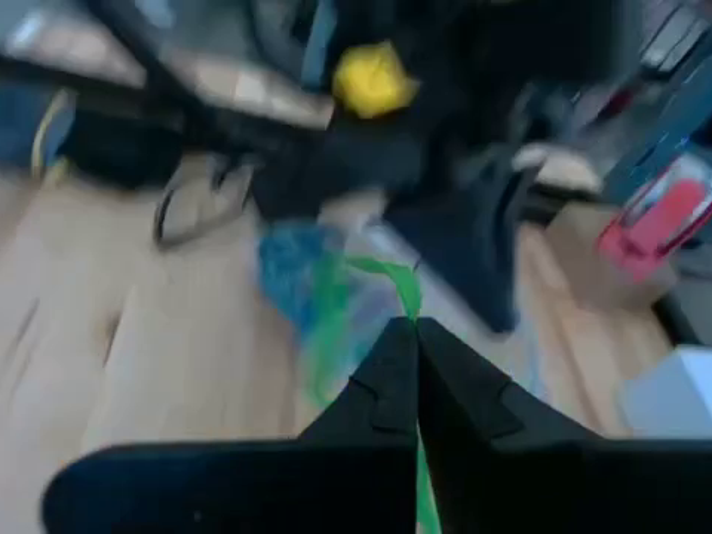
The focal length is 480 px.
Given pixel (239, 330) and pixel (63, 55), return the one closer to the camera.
pixel (239, 330)
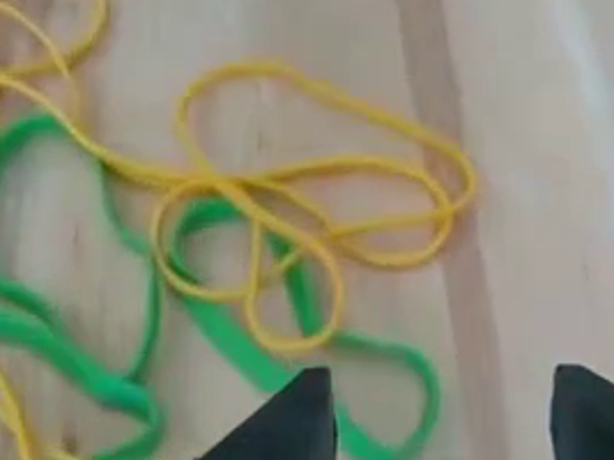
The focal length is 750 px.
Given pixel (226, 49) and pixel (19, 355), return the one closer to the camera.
pixel (19, 355)
